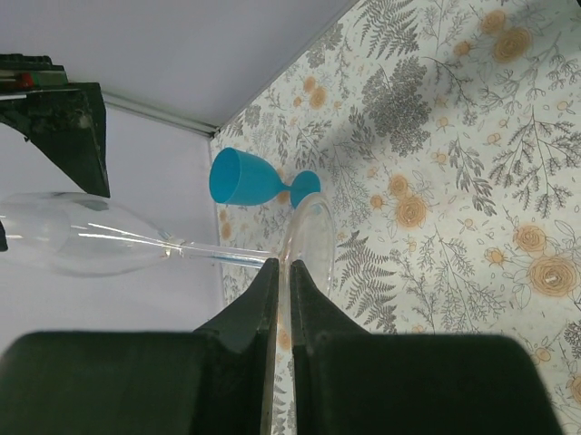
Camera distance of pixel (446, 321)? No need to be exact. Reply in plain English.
The depth is 17 in.
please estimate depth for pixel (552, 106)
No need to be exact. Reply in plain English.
Approximately 14 in.
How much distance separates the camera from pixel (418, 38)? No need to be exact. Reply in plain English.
It's roughly 19 in from the lens.
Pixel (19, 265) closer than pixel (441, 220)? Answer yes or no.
no
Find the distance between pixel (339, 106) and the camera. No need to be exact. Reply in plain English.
I'd say 23 in.
